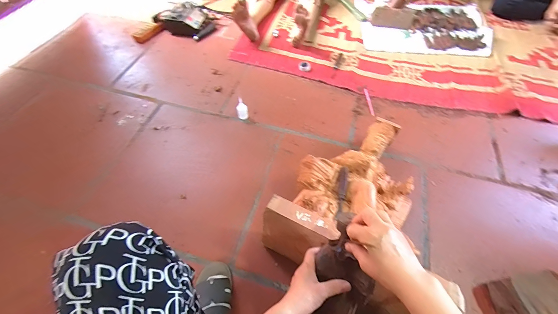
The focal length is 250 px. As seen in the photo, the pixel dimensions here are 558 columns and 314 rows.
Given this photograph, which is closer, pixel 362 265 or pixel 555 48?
pixel 362 265

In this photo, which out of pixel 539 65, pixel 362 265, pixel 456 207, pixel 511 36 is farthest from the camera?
pixel 511 36

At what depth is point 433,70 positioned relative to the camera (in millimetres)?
1167

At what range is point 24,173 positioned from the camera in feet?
3.348

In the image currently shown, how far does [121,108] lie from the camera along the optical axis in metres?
1.037

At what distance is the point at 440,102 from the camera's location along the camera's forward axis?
3.472 ft

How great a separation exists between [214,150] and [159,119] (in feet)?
0.984

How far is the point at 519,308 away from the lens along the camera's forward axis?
23.32 inches

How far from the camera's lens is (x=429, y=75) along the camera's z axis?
3.787 ft

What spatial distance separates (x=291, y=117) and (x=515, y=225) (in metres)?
0.801

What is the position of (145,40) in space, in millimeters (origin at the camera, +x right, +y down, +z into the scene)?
(-679, -593, 1299)

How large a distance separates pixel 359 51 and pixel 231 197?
3.052ft

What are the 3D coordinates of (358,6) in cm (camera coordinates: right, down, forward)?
(45.5, -86.5, 146.3)

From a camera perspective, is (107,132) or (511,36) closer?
(107,132)

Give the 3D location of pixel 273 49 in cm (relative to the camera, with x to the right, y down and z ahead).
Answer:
(-2.9, -52.8, 125.9)

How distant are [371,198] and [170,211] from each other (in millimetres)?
672

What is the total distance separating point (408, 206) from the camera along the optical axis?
0.702 meters

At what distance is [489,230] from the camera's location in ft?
2.480

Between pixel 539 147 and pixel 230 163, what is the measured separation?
1119 millimetres

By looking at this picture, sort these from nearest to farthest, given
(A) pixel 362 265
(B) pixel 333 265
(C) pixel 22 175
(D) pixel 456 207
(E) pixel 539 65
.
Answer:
(A) pixel 362 265 → (B) pixel 333 265 → (D) pixel 456 207 → (C) pixel 22 175 → (E) pixel 539 65

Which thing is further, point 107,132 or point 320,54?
point 320,54

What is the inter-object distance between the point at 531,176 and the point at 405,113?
17.95 inches

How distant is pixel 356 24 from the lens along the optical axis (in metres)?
1.371
